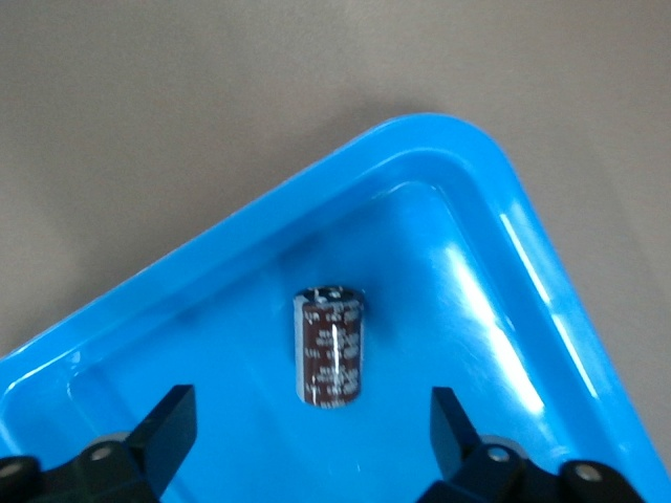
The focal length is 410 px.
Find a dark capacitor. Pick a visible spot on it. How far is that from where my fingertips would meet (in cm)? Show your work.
Where the fingertips would meet: pixel (313, 409), depth ≈ 16.4 cm
Dark capacitor: pixel (331, 345), depth ≈ 16.5 cm
Ahead = object depth − fingertip depth = 16.5 − 16.4 = 0.1 cm
Right of the fingertips ≈ 0.7 cm
Down from the fingertips ≈ -2.6 cm
Distance = √(ahead² + right² + down²) = √(0.1² + 0.7² + (-2.6)²) = 2.7 cm
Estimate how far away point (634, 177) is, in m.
0.171
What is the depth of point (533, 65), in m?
0.165
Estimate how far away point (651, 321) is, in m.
0.184
